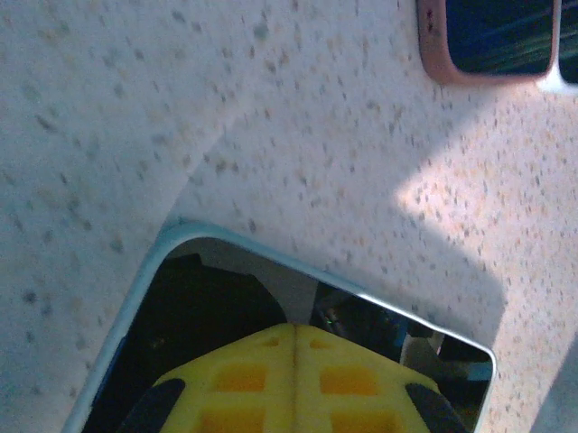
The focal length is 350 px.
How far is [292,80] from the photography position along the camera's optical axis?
10.3cm

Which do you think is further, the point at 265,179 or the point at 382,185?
the point at 382,185

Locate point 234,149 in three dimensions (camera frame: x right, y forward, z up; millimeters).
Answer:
(-15, 96, 18)

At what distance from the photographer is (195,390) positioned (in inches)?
2.39

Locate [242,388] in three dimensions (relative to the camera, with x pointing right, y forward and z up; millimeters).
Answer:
(-9, 69, -34)

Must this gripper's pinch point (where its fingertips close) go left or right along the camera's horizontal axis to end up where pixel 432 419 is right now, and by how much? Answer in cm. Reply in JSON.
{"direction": "right", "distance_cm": 2.1}

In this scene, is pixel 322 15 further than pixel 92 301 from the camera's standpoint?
Yes

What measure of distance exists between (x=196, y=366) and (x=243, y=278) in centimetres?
2.8

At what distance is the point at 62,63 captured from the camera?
7.6cm

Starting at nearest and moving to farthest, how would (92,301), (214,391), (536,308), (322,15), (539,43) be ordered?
(214,391) < (92,301) < (322,15) < (539,43) < (536,308)

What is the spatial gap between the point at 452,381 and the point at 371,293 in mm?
54

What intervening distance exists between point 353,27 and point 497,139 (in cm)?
8.6

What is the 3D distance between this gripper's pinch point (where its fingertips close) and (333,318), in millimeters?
19

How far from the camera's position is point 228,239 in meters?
0.09

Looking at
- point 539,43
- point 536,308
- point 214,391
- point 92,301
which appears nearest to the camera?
point 214,391

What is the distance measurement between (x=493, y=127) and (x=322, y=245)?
0.10 meters

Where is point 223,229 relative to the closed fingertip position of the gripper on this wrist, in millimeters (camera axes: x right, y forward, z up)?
(-19, 2, 31)

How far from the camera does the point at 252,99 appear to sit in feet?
0.32

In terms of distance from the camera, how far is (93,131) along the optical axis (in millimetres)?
79

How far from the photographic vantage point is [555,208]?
0.18 m

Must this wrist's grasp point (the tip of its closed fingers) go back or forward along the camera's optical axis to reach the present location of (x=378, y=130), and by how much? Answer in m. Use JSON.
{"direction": "forward", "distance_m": 0.027}

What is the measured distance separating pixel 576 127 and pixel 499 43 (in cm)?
9.2

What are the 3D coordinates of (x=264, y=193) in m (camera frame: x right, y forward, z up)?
(-0.007, 0.101, 0.006)

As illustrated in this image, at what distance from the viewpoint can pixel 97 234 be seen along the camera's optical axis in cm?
8.1

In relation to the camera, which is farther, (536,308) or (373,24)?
(536,308)

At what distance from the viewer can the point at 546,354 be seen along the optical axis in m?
0.19

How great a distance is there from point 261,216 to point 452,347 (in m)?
0.10
